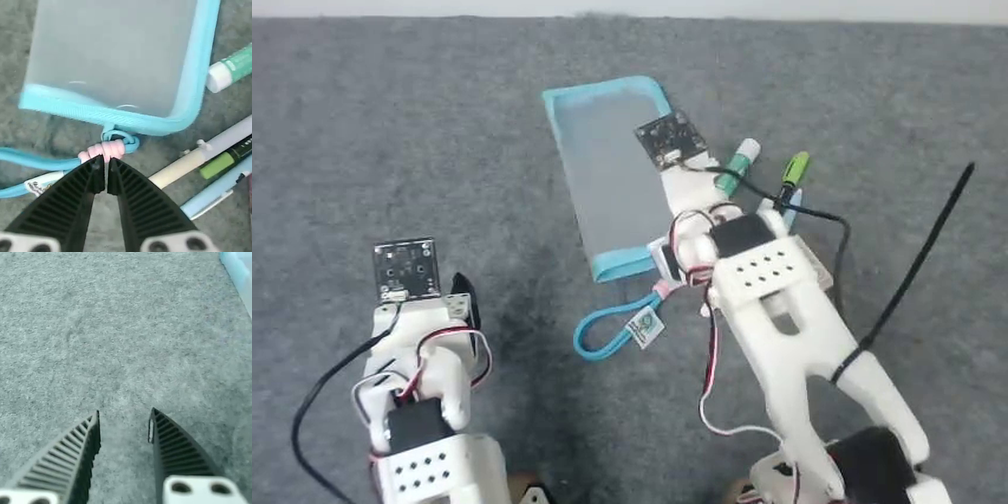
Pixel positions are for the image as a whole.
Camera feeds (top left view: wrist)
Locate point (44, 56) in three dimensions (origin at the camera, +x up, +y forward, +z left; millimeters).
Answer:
(53, 182, 62)

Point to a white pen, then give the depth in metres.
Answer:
[214, 152], 0.182 metres

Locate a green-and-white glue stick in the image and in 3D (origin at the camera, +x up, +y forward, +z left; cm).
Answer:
[251,55], at (5.2, 17.4, -9.2)

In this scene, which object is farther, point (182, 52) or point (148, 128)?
point (182, 52)

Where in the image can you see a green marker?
[246, 152]

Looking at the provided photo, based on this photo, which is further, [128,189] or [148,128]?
[148,128]

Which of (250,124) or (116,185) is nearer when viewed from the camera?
(116,185)

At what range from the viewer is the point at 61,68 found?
18.3cm

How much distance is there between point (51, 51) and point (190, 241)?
0.16 m

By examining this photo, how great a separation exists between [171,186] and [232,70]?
0.325 feet

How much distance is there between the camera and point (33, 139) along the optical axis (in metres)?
0.18

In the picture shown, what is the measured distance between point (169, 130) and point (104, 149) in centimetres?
4.8

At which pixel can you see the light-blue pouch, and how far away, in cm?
[115, 58], 18.4 cm

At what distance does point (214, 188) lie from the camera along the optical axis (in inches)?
7.29

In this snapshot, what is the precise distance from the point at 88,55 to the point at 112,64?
0.02 meters

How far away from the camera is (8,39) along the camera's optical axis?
18.1 cm

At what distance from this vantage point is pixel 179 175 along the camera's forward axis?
182mm

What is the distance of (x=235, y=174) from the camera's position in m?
0.18

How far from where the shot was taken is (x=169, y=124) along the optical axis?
15.9 centimetres

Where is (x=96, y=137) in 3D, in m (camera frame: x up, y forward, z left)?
(-0.009, 0.185, 0.023)

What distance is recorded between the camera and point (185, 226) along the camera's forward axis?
0.08 metres

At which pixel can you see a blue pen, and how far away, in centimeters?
[230, 183], 18.3 centimeters
